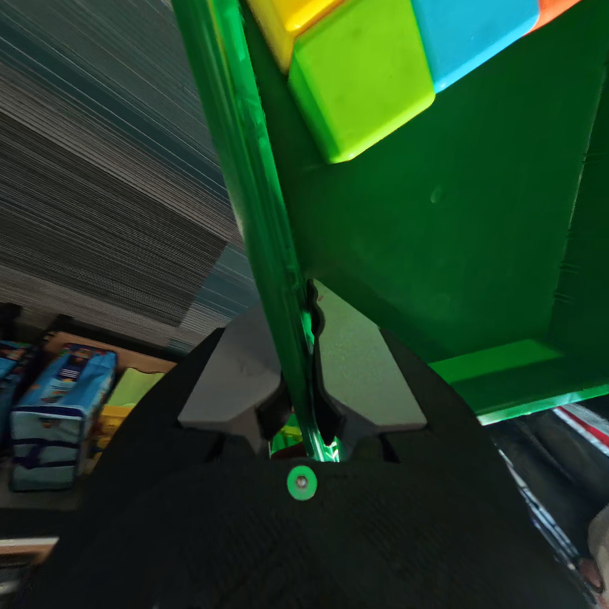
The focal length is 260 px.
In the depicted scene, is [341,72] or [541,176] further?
[541,176]

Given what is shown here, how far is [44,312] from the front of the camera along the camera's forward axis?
0.970m

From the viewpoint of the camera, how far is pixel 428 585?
0.127 feet

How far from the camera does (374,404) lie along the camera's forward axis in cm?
6.9

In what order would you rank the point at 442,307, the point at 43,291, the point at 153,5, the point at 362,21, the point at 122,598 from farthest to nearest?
1. the point at 43,291
2. the point at 153,5
3. the point at 442,307
4. the point at 362,21
5. the point at 122,598

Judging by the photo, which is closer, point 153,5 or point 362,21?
point 362,21

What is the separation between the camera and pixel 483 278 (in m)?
0.181

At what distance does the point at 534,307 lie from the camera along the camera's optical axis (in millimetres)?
195

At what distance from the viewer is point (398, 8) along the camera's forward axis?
0.084m

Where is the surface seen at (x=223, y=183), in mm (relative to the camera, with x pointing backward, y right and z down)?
(-889, -281, -421)

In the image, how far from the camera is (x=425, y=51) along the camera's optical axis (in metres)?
0.090

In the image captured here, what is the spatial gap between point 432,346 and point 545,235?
10.5cm

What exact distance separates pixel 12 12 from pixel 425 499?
115.7 centimetres

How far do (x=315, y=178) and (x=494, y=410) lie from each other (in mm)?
188

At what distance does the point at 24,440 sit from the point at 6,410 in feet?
0.406

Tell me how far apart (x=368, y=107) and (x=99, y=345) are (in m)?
1.236

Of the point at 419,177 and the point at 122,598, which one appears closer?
the point at 122,598

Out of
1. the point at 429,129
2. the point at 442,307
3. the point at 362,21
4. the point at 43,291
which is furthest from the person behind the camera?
the point at 43,291

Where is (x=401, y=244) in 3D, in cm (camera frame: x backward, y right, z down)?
(-16.4, 6.2, -3.8)

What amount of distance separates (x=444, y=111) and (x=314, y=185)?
7.8cm

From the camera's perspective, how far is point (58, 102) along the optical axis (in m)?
0.698

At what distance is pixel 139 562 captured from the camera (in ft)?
0.134

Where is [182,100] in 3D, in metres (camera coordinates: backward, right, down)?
(-0.754, -0.357, -0.602)
